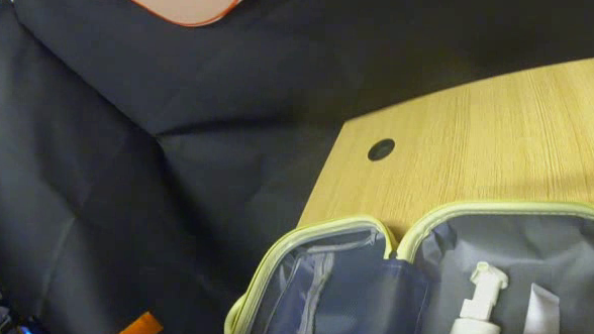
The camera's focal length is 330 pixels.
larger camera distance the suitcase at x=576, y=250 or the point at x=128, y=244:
The point at x=128, y=244
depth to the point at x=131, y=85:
52 cm
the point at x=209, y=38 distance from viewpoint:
47 cm
